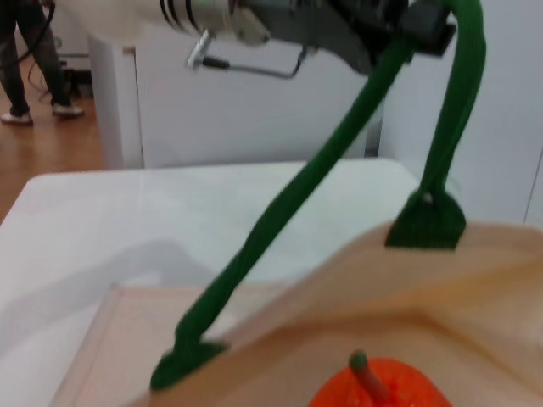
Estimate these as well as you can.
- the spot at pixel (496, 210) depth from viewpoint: 63.8 cm.
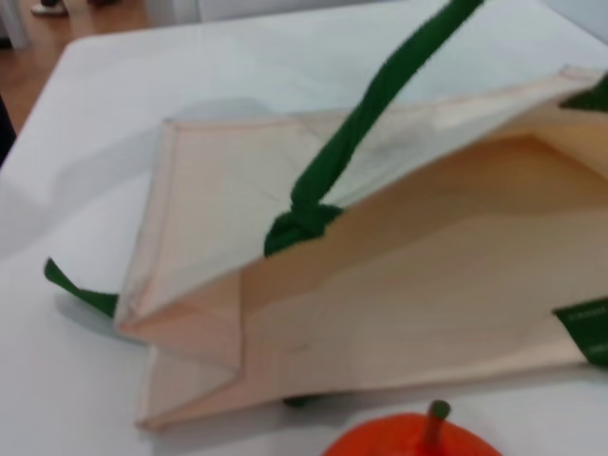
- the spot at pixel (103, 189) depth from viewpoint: 43.5 cm.
